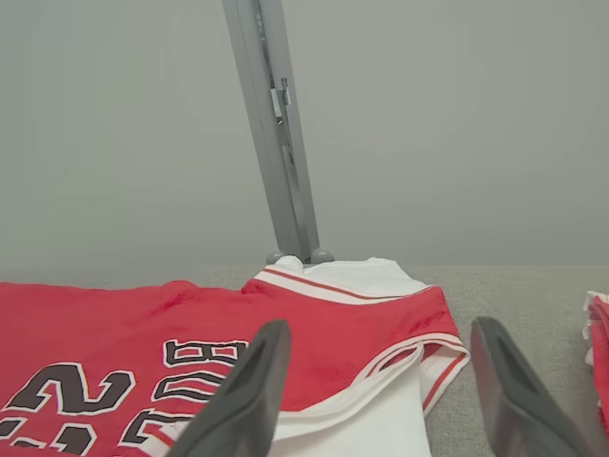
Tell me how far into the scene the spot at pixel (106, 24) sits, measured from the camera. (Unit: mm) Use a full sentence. The distance from the camera to the spot at pixel (106, 24) is 693 mm.
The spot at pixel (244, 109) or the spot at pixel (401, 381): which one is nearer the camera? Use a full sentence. Of the two, the spot at pixel (244, 109) and the spot at pixel (401, 381), the one nearest the camera is the spot at pixel (401, 381).
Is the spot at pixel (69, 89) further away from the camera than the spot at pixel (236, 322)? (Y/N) Y
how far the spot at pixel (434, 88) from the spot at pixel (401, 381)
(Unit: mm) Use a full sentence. Measured in 3D, the distance from the spot at pixel (434, 88) to the spot at pixel (401, 381) is 458 mm.
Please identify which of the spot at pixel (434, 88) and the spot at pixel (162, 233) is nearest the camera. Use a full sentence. Between the spot at pixel (434, 88) and the spot at pixel (162, 233), the one closer to the camera is the spot at pixel (434, 88).
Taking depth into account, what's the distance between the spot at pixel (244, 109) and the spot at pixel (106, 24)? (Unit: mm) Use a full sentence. The vector from the spot at pixel (244, 109) to the spot at pixel (106, 24) has a length of 213 mm.
